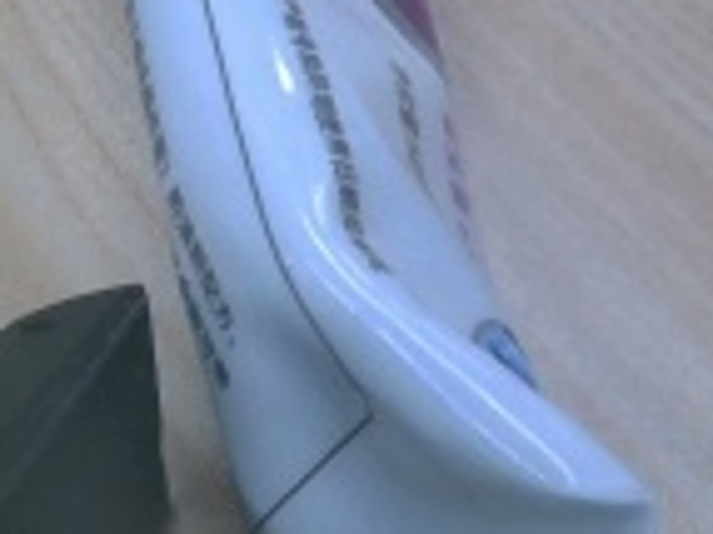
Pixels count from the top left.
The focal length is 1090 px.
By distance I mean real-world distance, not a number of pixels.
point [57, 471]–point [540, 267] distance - 5.8 centimeters
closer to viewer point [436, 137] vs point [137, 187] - point [436, 137]
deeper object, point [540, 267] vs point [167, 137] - point [540, 267]
